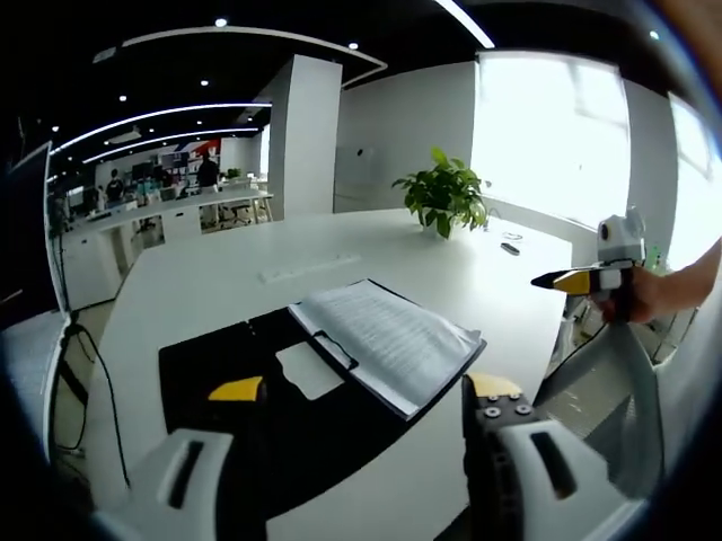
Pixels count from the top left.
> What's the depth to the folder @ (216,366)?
0.29 m
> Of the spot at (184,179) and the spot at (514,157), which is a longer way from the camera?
the spot at (184,179)
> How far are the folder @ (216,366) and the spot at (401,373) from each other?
0.27 m
